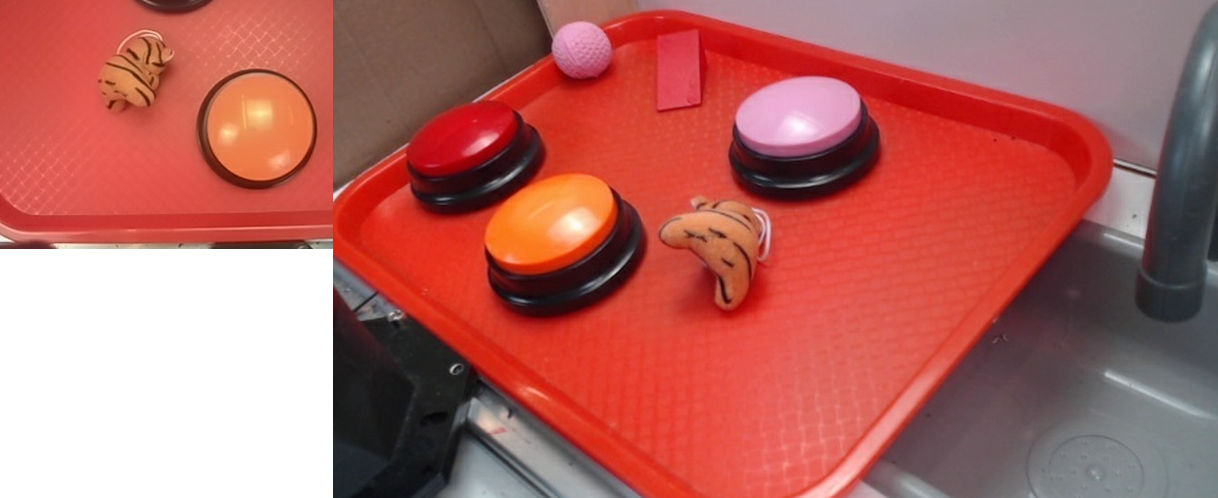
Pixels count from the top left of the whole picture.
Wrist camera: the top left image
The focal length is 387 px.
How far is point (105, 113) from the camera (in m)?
0.301
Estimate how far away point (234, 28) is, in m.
0.305
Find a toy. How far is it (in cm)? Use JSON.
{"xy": [135, 70], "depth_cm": 27.0}
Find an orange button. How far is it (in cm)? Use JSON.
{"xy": [256, 125], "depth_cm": 27.1}
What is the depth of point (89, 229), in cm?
28.8
